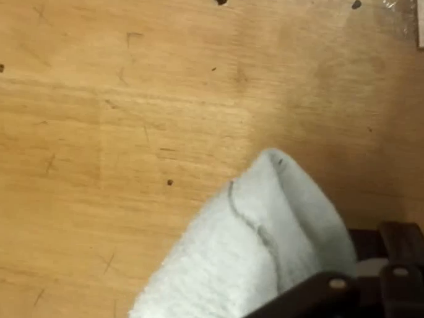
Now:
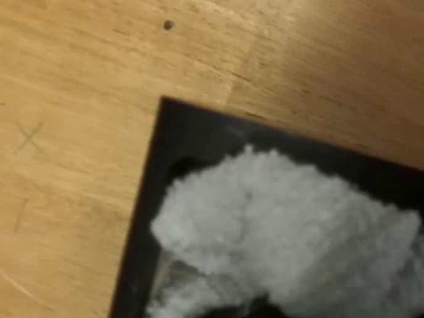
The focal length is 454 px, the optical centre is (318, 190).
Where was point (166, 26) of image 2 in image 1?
[169, 183]
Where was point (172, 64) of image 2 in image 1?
[177, 205]
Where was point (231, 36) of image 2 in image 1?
[209, 180]
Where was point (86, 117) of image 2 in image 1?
[136, 246]
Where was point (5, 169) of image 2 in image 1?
[100, 284]
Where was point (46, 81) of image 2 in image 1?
[110, 230]
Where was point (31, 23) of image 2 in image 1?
[95, 198]
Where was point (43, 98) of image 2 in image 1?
[111, 240]
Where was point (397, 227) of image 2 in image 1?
moved
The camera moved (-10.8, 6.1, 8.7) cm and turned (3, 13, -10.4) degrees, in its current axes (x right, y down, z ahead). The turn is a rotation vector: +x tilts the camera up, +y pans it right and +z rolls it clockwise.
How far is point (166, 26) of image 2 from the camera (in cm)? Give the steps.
Same point in image 1: (169, 183)
Lens distortion: small
Without the rotation = (169, 183) rotated by (-3, -13, 10.4) degrees = (46, 168)
Parallax in y = 168 − 26 = 142 px
Pixels from centre = 168 − 190 = -22 px
Depth = (focal length × move down − pixels from centre × move ahead) / parallax = (454 × 6.1 − (-22) × 8.7) / 142 = (2769.4 − (-191.4)) / 142 = 2960.8 / 142 = 20.9 cm
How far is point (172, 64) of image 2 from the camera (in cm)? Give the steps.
Same point in image 1: (177, 205)
Lens distortion: small
Without the rotation = (177, 205) rotated by (-3, -13, 10.4) degrees = (51, 193)
Parallax in y = 193 − 64 = 129 px
Pixels from centre = 193 − 190 = 3 px
Depth = (focal length × move down − pixels from centre × move ahead) / parallax = (454 × 6.1 − 3 × 8.7) / 129 = (2769.4 − 26.1) / 129 = 2743.3 / 129 = 21.3 cm
